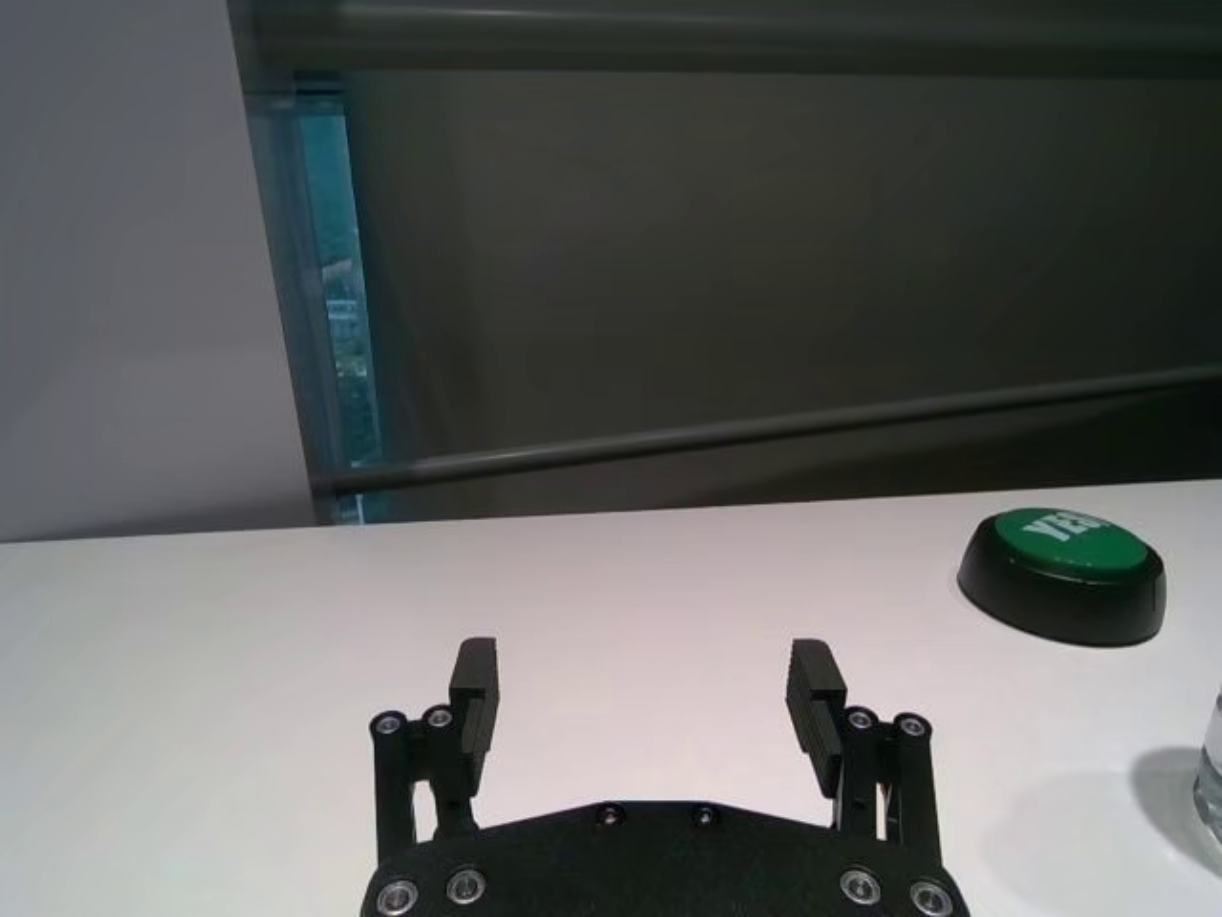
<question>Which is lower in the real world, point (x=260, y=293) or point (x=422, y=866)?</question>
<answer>point (x=422, y=866)</answer>
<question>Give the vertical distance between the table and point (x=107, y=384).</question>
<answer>93mm</answer>
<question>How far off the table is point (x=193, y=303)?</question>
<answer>139mm</answer>
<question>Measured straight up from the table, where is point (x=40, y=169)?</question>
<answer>215mm</answer>
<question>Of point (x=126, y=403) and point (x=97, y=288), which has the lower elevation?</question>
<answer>point (x=126, y=403)</answer>
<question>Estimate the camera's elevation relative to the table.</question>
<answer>200mm</answer>
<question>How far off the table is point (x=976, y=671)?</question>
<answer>0mm</answer>
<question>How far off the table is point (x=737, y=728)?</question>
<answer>0mm</answer>
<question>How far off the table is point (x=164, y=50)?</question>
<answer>273mm</answer>
